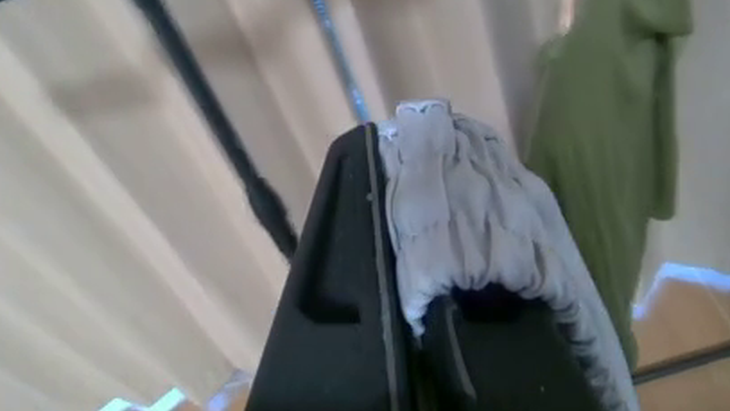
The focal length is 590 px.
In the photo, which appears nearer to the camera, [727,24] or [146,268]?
[727,24]

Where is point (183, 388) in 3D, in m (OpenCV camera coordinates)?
(-0.401, 0.403, 1.289)

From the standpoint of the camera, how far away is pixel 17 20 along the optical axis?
0.694m

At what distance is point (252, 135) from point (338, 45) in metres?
0.211

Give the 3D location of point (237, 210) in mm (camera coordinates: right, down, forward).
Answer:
(-218, 8, 985)

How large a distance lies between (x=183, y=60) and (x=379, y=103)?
0.380 metres

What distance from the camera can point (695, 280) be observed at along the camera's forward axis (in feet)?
4.038

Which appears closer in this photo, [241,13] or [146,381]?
[241,13]

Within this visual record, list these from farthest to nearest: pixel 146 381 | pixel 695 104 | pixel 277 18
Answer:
pixel 146 381
pixel 695 104
pixel 277 18

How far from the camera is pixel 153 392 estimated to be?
1.330 meters

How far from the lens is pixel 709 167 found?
1.017m

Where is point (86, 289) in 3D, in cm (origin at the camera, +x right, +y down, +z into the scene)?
(-50.8, 15.3, 104.8)

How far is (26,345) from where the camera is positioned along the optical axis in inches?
46.48

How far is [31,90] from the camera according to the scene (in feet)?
2.495

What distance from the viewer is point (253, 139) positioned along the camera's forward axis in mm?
882

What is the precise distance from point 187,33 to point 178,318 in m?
0.658

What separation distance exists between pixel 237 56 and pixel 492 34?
353mm

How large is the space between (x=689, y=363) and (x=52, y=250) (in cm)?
119.1

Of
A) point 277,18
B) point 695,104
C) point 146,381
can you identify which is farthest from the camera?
point 146,381

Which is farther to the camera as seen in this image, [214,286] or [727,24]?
[214,286]

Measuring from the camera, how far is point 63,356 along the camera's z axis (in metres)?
1.209

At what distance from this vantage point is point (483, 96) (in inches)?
33.79

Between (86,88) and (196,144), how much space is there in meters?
0.173
